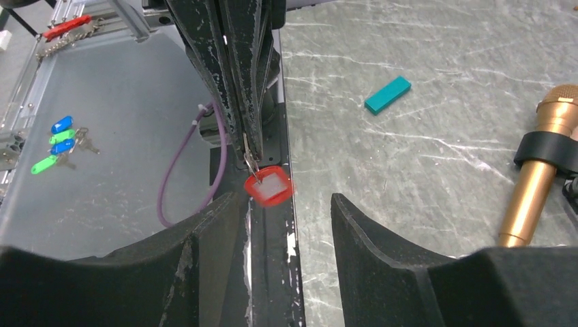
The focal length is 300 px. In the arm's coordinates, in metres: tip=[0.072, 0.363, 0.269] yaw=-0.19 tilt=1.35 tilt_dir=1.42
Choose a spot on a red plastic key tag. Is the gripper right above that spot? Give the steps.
Red plastic key tag: at (271, 177)
Spot straight below the gripper: (324, 269)
Error right in the picture ≈ -0.006 m
Error up in the picture ≈ 0.012 m
Picture right, in the arm's axes = (cos(yaw), sin(yaw)) = (cos(-0.19), sin(-0.19)) = (0.982, -0.189)
Picture up, in the arm's axes = (-sin(yaw), cos(yaw)) = (0.189, 0.982)
Move = error right · picture right + error up · picture up = -0.006 · (0.982, -0.189) + 0.012 · (0.189, 0.982) = (-0.004, 0.013) m
New position = tip + move = (0.072, 0.363) + (-0.004, 0.013) = (0.068, 0.376) m
Distance to move = √((-0.004)² + 0.013²) = 0.014 m
Lined up (within 0.02 m)? 0.014 < 0.02, so yes
